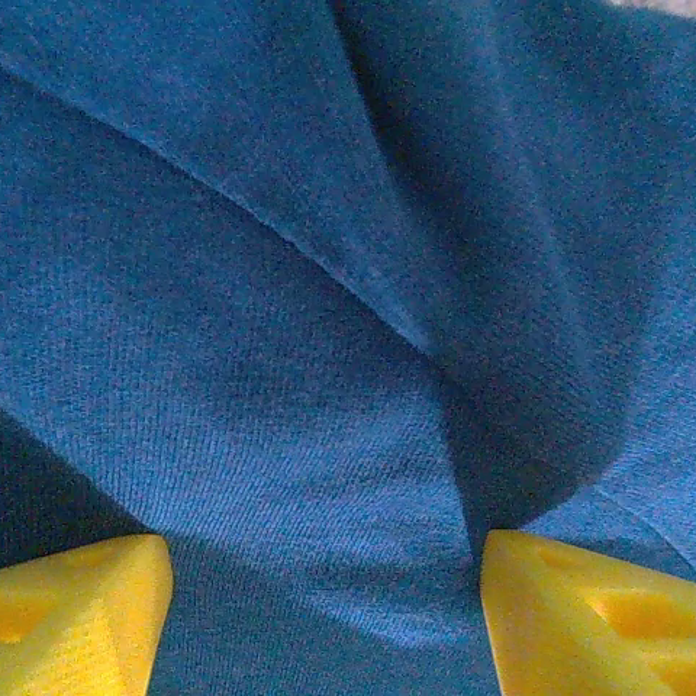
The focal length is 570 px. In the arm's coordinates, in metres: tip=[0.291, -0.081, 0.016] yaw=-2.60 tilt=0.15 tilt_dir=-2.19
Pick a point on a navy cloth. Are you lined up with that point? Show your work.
Navy cloth: pixel (316, 293)
Going straight down, the gripper lands at: (321, 563)
Offset right in the picture ~ 0.000 m
Offset up in the picture ~ 0.045 m
Picture right, in the arm's axes = (cos(yaw), sin(yaw)) = (cos(-2.60), sin(-2.60)) = (-0.857, -0.516)
Picture up, in the arm's axes = (-sin(yaw), cos(yaw)) = (0.516, -0.857)
Move = offset right * picture right + offset up * picture up = 0.000 * (-0.857, -0.516) + 0.045 * (0.516, -0.857) = (0.023, -0.039) m
New position = tip + move = (0.291, -0.081) + (0.023, -0.039) = (0.314, -0.120) m
Distance to move = sqrt(0.023**2 + (-0.039)**2) = 0.045 m
Lined up (within 0.02 m)? 0.045 >= 0.02, so no
